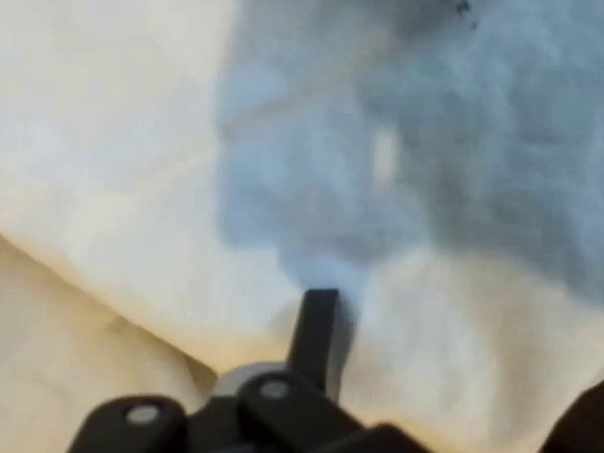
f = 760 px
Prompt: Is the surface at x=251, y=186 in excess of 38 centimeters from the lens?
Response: No.

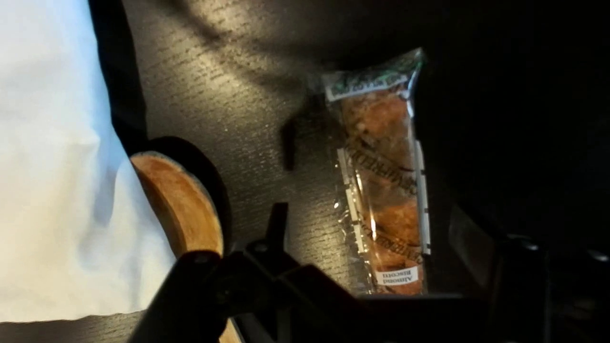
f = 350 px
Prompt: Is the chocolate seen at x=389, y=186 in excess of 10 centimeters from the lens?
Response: Yes.

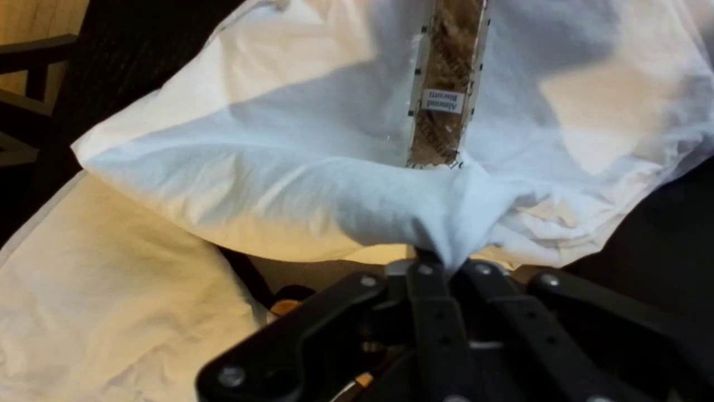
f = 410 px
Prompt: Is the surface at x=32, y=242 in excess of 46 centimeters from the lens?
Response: No.

